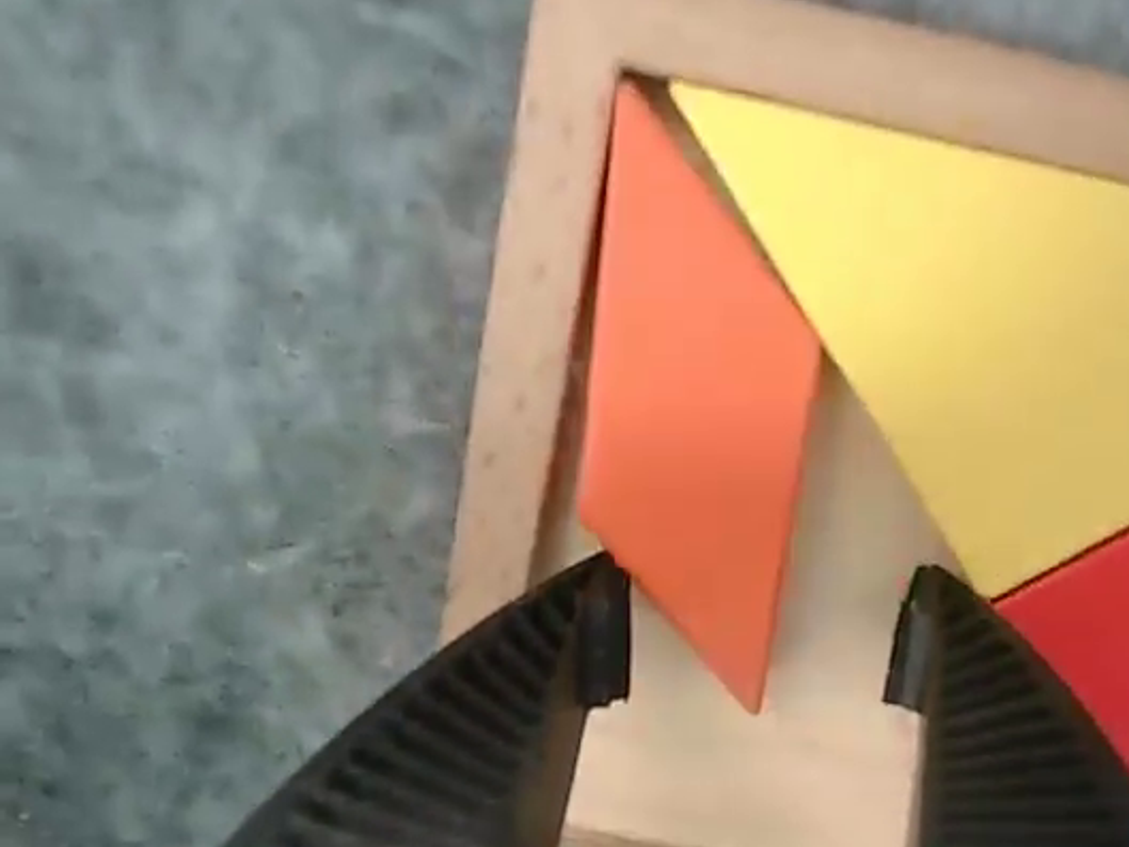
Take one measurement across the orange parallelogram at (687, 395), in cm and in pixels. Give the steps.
True span ≈ 2.7 cm
Endpoints: (588, 387), (811, 407)
Span in the image = √((811 - 588)² + (407 - 387)²) = 224 px
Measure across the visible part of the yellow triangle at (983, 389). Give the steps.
True span ≈ 4.3 cm
Endpoints: (949, 539), (1035, 165)
Span in the image = √((1035 - 949)² + (539 - 165)²) = 384 px
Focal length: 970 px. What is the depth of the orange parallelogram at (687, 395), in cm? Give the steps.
Distance from the camera = focal length · true span / span in the image = 970 · 2.7 / 224 = 11.7 cm
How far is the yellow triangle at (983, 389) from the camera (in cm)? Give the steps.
Distance from the camera = focal length · true span / span in the image = 970 · 4.3 / 384 = 10.9 cm
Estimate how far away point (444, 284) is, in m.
0.12
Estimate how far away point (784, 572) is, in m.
0.12
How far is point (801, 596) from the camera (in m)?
0.12
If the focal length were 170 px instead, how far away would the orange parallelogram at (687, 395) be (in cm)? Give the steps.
Distance from the camera = focal length · true span / span in the image = 170 · 2.7 / 224 = 2.0 cm
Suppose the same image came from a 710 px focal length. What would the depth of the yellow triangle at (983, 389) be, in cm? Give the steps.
Distance from the camera = focal length · true span / span in the image = 710 · 4.3 / 384 = 8.0 cm
